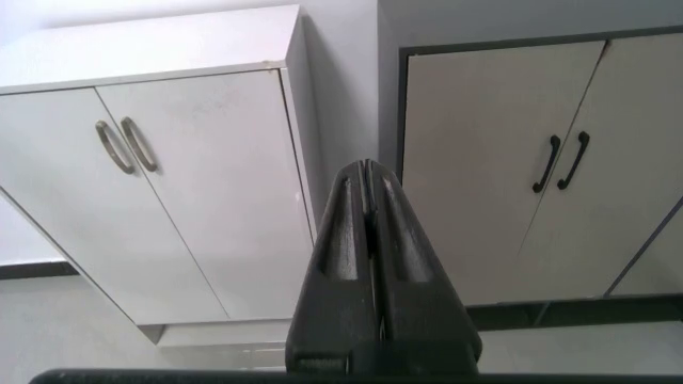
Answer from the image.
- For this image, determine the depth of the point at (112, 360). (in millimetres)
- 947 millimetres
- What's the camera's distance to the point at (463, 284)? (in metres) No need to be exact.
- 0.87 metres
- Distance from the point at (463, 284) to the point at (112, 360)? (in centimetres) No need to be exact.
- 96 centimetres
